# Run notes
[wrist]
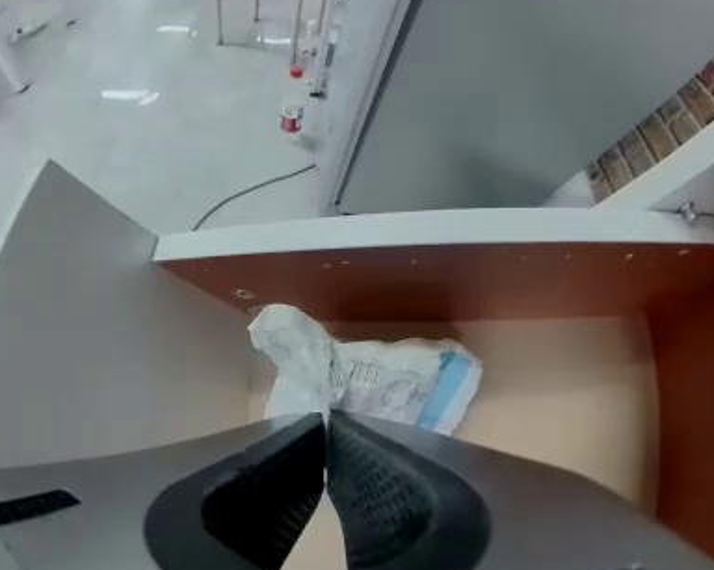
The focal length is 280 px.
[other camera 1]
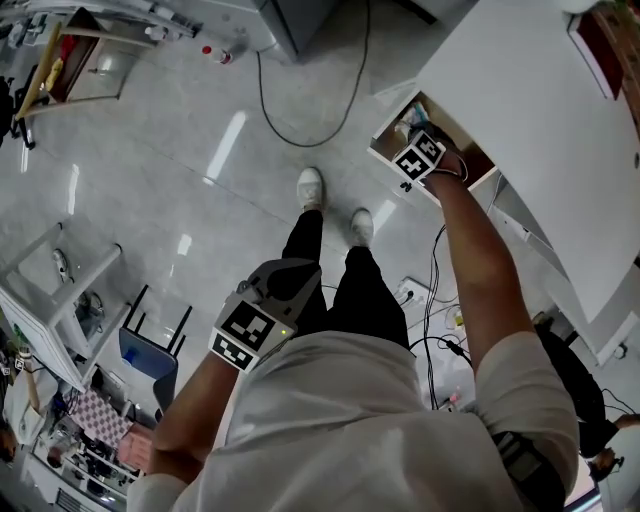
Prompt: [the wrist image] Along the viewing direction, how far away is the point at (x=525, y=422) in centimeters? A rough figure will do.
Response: Estimated at 17 centimeters.

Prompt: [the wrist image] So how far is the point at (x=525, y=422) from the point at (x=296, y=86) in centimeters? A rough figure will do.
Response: ~123 centimeters

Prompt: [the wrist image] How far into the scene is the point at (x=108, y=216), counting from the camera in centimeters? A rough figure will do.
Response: The depth is 9 centimeters.

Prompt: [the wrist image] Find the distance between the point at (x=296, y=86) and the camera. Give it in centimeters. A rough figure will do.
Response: 95 centimeters, roughly.

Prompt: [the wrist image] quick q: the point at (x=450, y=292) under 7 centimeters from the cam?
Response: nope

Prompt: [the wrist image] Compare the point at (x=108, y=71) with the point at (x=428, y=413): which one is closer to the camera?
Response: That would be the point at (x=428, y=413).

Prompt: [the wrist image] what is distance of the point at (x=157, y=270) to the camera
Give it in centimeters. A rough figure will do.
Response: About 12 centimeters from the camera.

